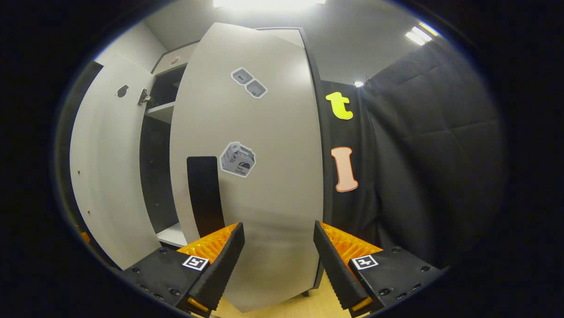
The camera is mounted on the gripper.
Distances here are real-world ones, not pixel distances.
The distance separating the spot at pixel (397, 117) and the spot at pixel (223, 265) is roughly 108 cm.
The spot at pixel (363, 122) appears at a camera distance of 101 cm.
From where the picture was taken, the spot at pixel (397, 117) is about 71 cm away.
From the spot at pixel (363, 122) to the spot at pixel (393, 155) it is 39 cm.
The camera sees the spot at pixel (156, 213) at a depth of 37 cm.
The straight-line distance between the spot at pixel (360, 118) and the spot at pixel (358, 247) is 118 cm.
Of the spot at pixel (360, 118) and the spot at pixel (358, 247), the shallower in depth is the spot at pixel (358, 247).
